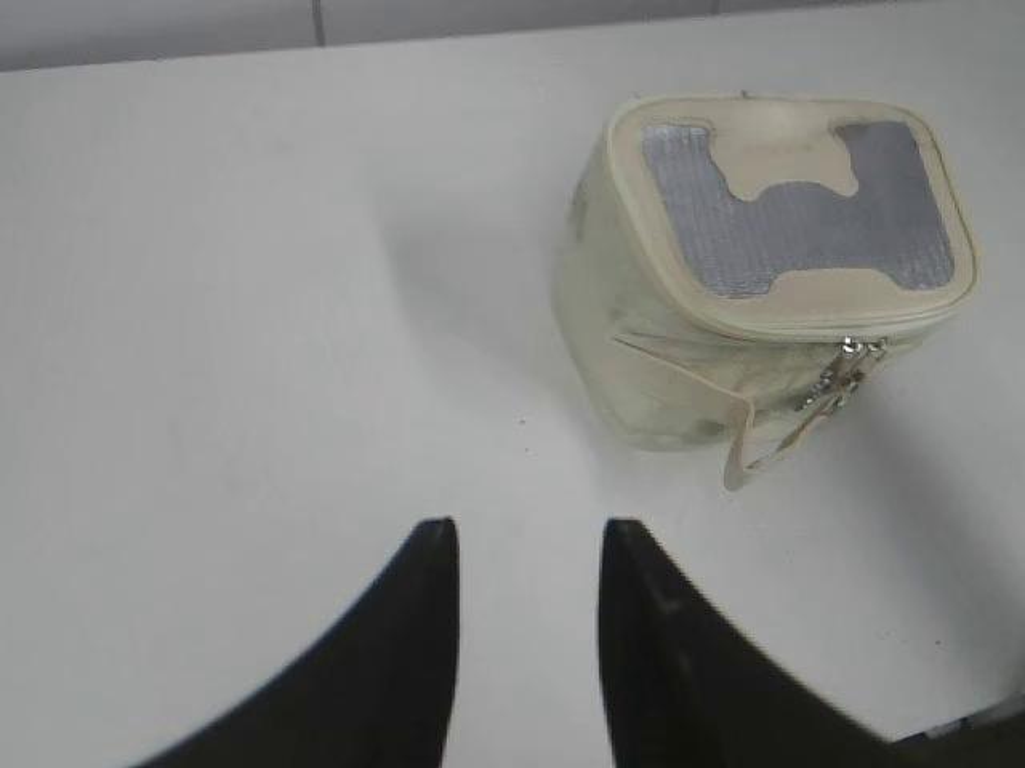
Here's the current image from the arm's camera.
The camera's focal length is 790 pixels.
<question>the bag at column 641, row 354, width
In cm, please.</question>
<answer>Around 23.4 cm across.</answer>
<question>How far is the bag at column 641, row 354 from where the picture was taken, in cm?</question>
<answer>Roughly 40.5 cm from the viewpoint.</answer>
